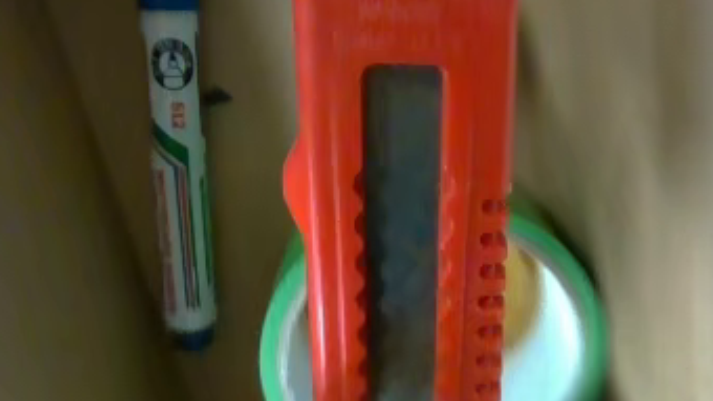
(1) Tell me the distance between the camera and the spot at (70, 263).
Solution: 18 centimeters.
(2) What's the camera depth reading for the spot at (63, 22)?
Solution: 20 centimeters.
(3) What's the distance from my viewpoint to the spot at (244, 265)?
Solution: 22 centimeters.
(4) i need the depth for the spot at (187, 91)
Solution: 20 centimeters.
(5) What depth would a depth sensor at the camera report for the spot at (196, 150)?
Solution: 20 centimeters.
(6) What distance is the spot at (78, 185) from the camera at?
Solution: 19 centimeters.
